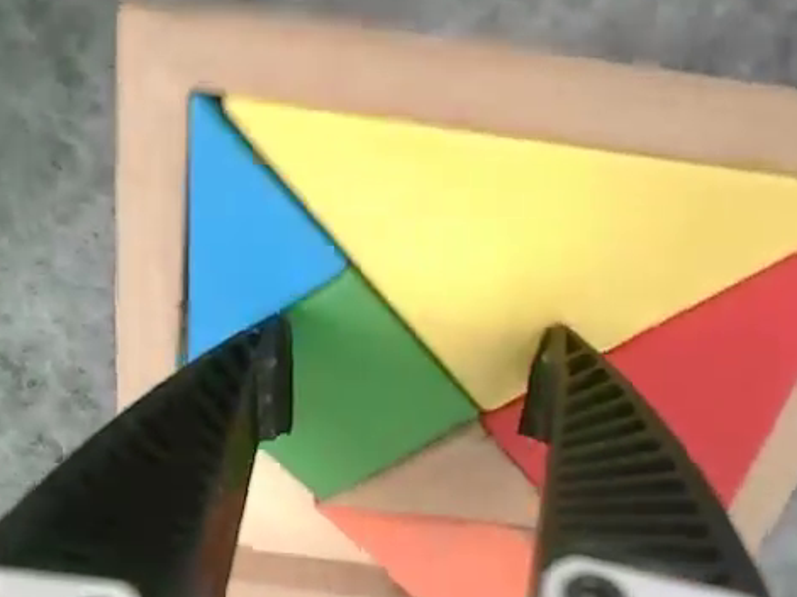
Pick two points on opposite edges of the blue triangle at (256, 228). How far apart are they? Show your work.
Actual span ~ 2.0 cm
Opposite edges: (189, 228), (319, 228)
Apparent span = 319 - 189 = 130 px
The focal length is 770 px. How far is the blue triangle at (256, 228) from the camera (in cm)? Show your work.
Depth = focal length * actual span / apparent span = 770 * 2.0 / 130 = 11.8 cm
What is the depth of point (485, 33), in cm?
10.9
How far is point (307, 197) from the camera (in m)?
0.115
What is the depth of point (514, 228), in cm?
11.5
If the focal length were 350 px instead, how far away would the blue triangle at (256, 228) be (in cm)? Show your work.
Depth = focal length * actual span / apparent span = 350 * 2.0 / 130 = 5.4 cm
